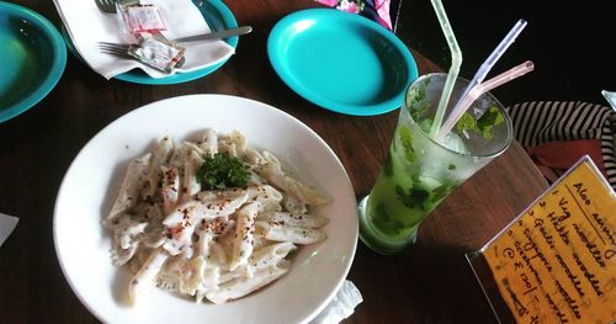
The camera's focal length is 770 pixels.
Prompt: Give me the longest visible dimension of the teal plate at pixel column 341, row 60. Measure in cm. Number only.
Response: 16.9

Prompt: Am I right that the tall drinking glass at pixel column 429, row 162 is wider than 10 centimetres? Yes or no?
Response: No

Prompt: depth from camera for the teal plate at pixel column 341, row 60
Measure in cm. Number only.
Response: 88.7

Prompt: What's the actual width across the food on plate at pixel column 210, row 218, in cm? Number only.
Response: 19.5

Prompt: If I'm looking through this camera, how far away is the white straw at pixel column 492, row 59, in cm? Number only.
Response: 59.7

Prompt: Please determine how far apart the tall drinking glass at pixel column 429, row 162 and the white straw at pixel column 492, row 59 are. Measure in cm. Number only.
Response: 9.9

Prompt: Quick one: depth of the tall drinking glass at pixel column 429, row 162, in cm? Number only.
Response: 64.1

